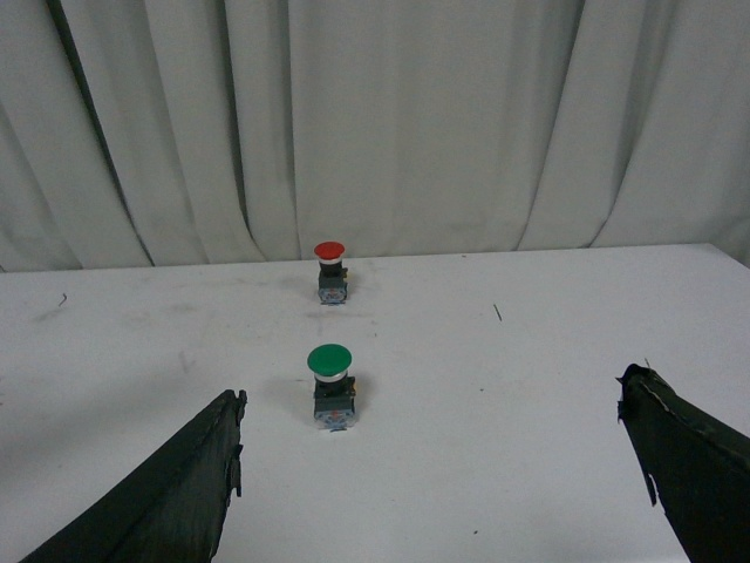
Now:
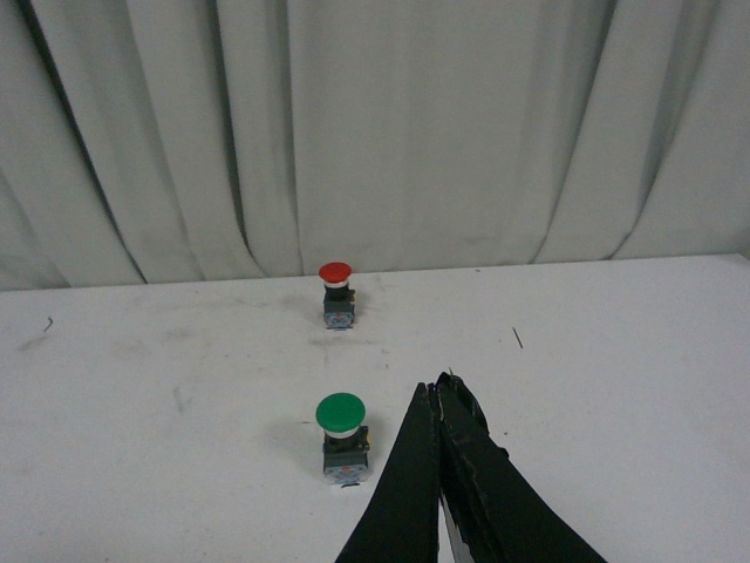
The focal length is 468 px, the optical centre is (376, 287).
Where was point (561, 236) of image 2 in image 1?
[541, 224]
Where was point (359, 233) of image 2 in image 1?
[352, 219]
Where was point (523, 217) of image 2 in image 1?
[505, 205]
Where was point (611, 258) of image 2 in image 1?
[589, 246]
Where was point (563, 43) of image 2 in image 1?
[536, 44]
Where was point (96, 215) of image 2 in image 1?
[110, 199]
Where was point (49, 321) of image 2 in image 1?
[64, 297]
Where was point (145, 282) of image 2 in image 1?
[153, 264]
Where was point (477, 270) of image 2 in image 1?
[463, 256]
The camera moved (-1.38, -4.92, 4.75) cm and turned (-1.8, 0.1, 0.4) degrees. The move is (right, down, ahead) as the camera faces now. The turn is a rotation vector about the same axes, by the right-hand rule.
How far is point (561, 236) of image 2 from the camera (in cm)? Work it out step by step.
In image 1: (541, 224)
Lens distortion: small
Corrected for the turn = (541, 224) rotated by (1.8, -0.1, -0.4) degrees = (540, 208)
Parallax in y = 208 - 236 = -28 px
Pixels from centre = 208 - 287 = -79 px
Depth = (focal length * move down - pixels from centre * move ahead) / parallax = (468 * (-4.92) - (-79) * 4.75) / (-28) = (-2302.56 - (-375.25)) / (-28) = -1927.31 / (-28) = 68.8 cm
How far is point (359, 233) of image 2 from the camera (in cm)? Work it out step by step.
In image 1: (352, 219)
Lens distortion: small
Corrected for the turn = (352, 219) rotated by (1.8, -0.1, -0.4) degrees = (351, 204)
Parallax in y = 204 - 233 = -29 px
Pixels from centre = 204 - 287 = -83 px
Depth = (focal length * move down - pixels from centre * move ahead) / parallax = (468 * (-4.92) - (-83) * 4.75) / (-29) = (-2302.56 - (-394.25)) / (-29) = -1908.31 / (-29) = 65.8 cm
